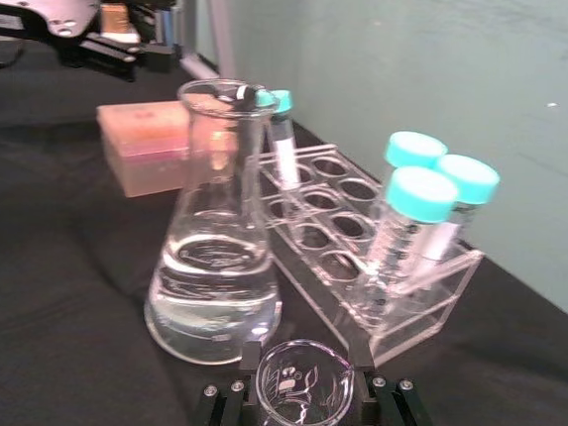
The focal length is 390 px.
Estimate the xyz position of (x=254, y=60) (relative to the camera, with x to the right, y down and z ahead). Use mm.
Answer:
(-94, -483, 1247)

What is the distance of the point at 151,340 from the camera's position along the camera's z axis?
9.21 inches

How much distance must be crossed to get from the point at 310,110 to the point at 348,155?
18.1 centimetres

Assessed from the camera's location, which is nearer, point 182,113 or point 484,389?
point 484,389

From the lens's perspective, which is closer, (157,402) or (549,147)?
(157,402)

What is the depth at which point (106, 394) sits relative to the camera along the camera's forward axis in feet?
0.669

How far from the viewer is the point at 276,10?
3.585ft

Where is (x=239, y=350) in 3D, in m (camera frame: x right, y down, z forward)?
(-0.026, 0.080, 0.225)

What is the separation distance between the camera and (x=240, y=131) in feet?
0.537

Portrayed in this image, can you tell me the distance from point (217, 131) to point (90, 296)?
160 mm

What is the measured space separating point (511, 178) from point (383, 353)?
561mm

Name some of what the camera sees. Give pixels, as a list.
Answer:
- small glass beaker [305, 384]

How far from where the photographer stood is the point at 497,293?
317mm

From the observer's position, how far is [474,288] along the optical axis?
31.9 cm

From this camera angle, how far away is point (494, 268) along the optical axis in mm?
343

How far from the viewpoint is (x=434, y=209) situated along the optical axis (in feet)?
0.610

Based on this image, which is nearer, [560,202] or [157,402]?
[157,402]

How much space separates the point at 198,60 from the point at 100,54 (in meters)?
0.415
